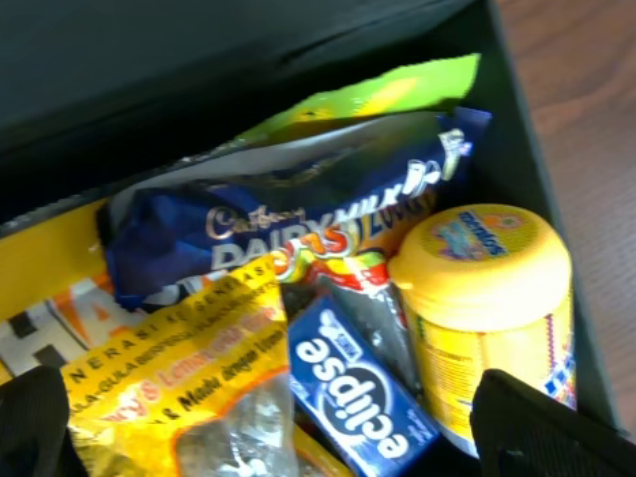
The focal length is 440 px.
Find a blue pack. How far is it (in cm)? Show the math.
Pixel: (373, 420)
Edges: (315, 422), (382, 367)
Size in pixels = √((382 − 315)² + (422 − 367)²) = 87 px
Real size ≈ 3.4 cm
Depth = focal length × real size / size in pixels = 440 × 3.4 / 87 = 17.2 cm
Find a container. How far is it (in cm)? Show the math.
Pixel: (482, 262)
Edges: (413, 346), (571, 302)
Size in pixels = √((571 − 413)² + (346 − 302)²) = 164 px
Real size ≈ 5.4 cm
Depth = focal length × real size / size in pixels = 440 × 5.4 / 164 = 14.5 cm
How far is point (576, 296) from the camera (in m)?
0.161
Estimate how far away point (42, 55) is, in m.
0.123
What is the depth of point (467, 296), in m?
0.141
